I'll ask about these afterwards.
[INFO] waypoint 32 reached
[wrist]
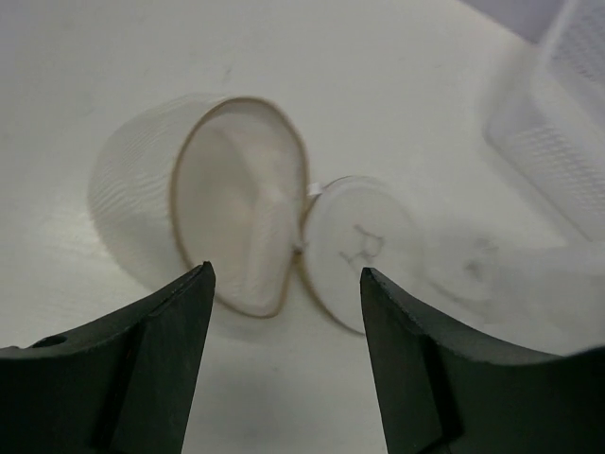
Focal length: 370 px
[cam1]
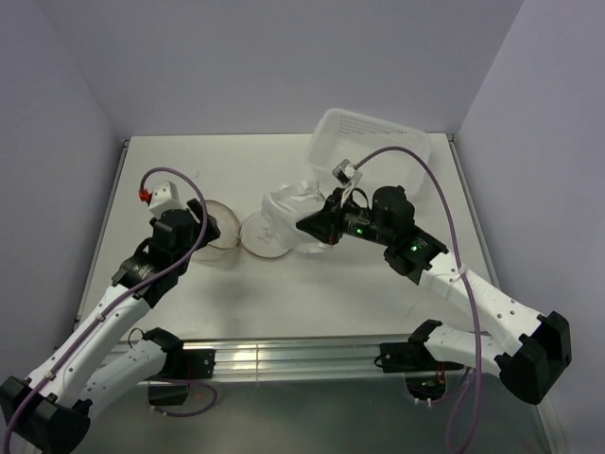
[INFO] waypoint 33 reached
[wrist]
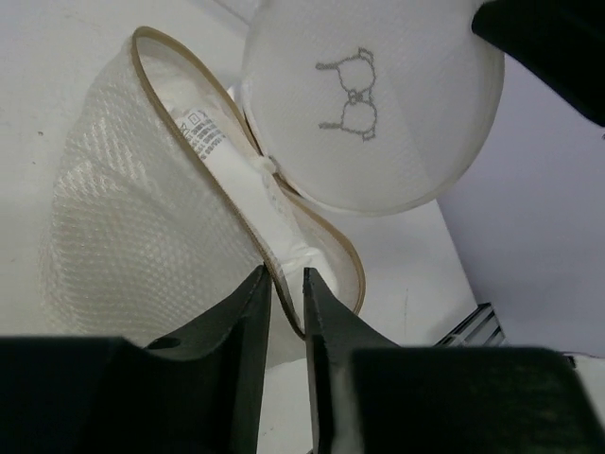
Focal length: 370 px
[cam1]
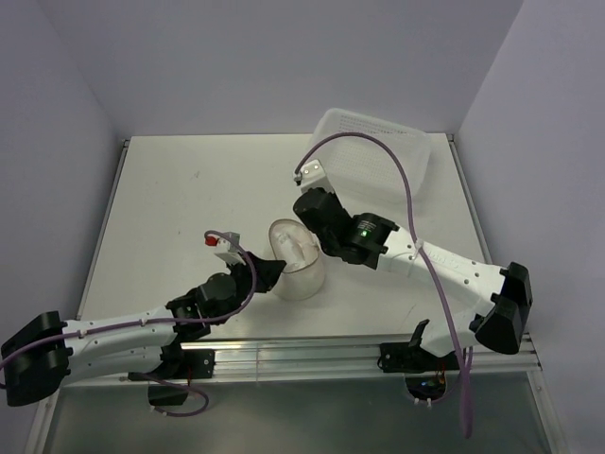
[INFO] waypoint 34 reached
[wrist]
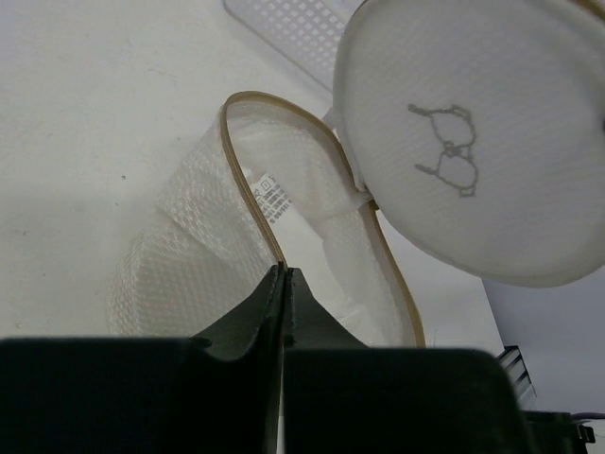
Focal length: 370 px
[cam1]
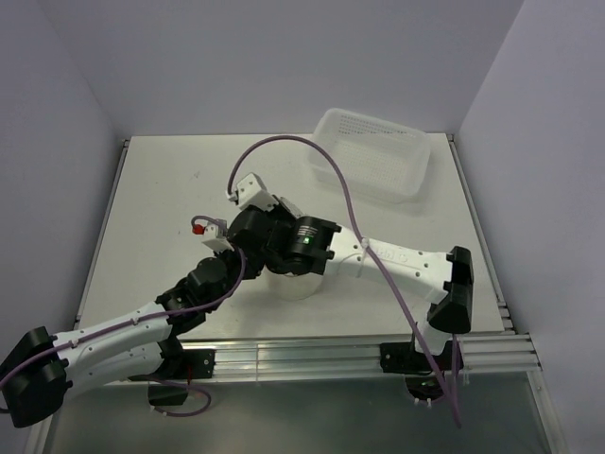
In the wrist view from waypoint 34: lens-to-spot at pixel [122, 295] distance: 0.245 m
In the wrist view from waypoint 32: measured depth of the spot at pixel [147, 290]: 0.308 m
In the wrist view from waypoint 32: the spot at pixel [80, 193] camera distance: 0.304 m
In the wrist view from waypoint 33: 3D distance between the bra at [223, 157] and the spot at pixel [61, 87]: 0.177 m
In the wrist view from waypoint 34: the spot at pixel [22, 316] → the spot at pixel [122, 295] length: 0.055 m
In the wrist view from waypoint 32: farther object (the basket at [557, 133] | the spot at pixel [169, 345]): the basket at [557, 133]
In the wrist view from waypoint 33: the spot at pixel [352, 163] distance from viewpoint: 0.252 m
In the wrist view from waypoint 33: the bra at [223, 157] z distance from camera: 0.170 m
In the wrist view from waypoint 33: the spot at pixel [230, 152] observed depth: 0.173 m
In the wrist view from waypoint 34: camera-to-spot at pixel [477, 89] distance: 0.149 m
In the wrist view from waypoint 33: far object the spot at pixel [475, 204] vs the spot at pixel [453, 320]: the spot at pixel [475, 204]
